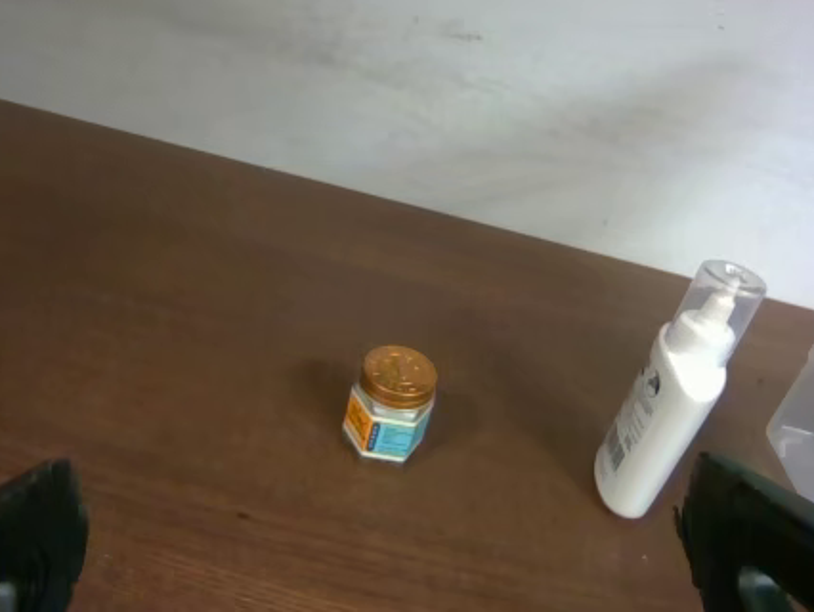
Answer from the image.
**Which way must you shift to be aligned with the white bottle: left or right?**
Right.

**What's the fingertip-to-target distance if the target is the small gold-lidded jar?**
Around 210mm.

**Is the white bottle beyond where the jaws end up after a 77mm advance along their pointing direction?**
Yes.

